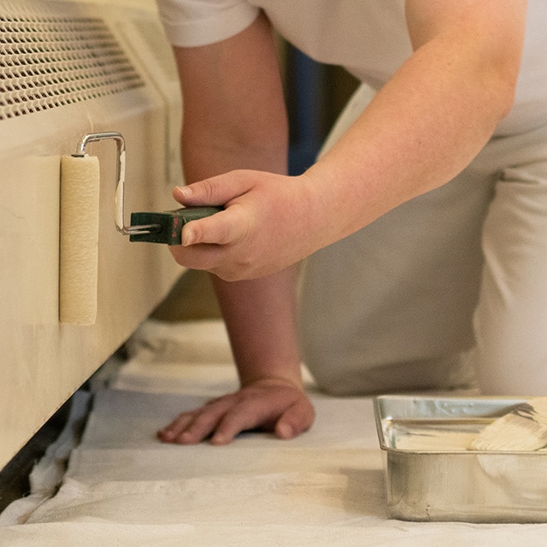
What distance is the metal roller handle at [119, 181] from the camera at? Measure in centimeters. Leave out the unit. 140.2
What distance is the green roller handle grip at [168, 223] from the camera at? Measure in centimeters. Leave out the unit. 128.6
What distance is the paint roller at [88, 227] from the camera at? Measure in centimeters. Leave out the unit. 137.6
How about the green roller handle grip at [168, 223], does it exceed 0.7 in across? yes
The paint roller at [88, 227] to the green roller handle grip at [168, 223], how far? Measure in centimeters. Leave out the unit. 12.3
